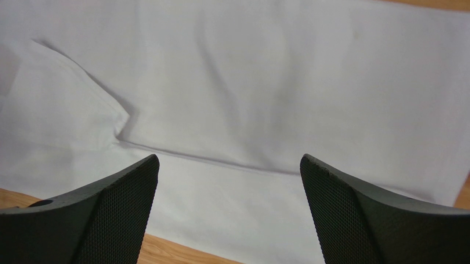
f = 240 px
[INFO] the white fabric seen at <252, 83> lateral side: right
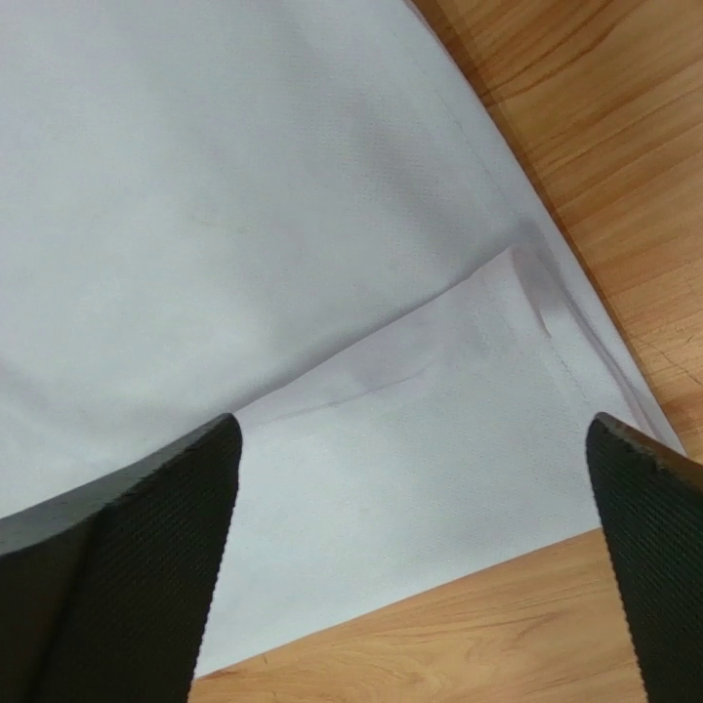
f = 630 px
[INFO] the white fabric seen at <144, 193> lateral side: left
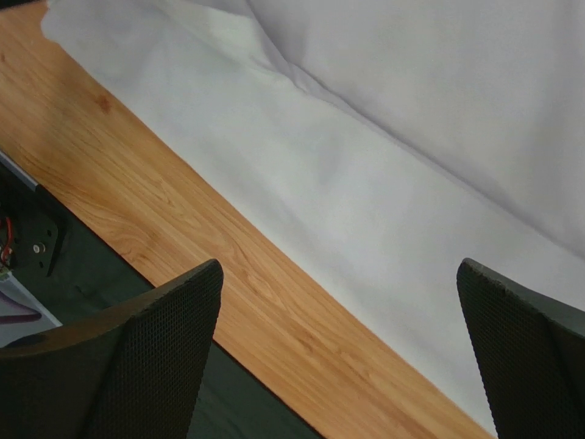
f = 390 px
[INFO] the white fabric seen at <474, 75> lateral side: right
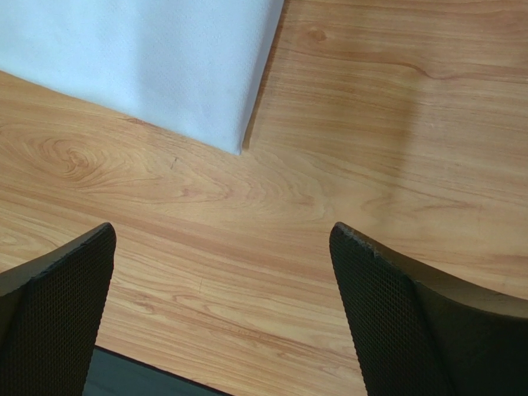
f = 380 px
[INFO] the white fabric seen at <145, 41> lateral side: left
